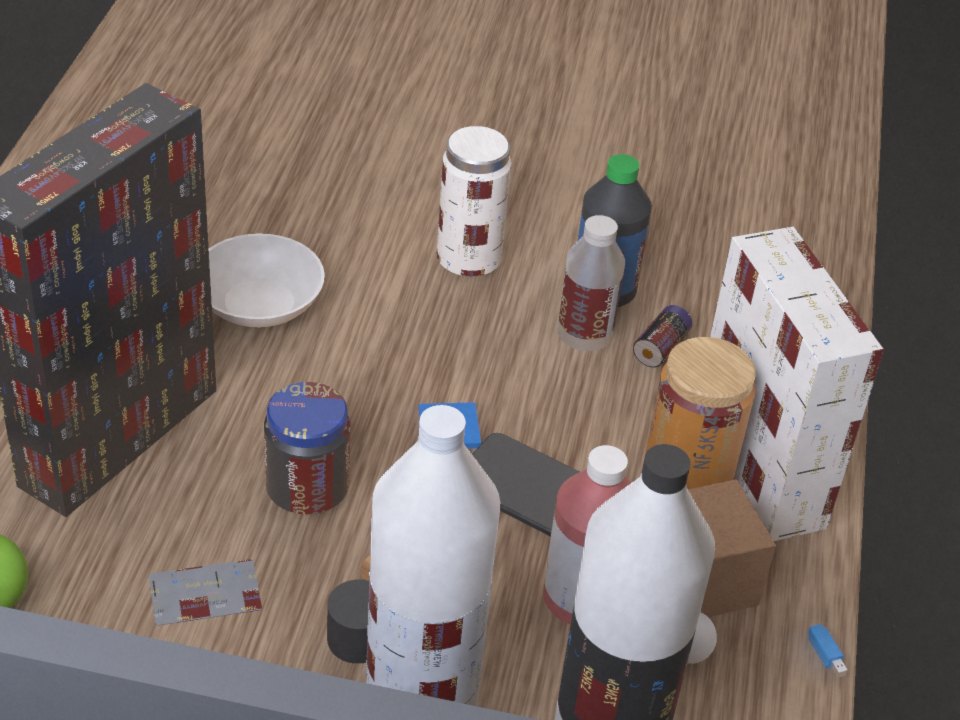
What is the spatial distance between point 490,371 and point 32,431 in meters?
0.436

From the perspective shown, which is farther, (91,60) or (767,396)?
(91,60)

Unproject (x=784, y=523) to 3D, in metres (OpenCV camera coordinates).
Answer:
(0.262, 0.140, 1.444)

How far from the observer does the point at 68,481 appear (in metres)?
1.402

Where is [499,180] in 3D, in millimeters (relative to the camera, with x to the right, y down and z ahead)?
(19, -171, 1606)

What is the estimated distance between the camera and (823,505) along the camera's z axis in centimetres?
144.5

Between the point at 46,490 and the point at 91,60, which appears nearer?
the point at 46,490

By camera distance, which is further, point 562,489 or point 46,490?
point 46,490

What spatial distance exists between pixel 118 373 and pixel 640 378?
0.495 metres

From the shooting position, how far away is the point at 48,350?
4.259ft

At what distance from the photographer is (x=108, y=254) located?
1310 mm

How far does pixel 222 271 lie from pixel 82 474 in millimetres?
305

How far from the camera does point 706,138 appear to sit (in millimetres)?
1888

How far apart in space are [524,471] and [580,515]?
0.193 metres

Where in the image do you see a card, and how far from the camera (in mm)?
(204, 592), 1375 mm

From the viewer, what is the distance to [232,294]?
163.7 centimetres

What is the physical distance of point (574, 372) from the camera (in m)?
1.596

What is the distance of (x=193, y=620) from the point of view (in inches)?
53.34

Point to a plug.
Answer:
(827, 649)
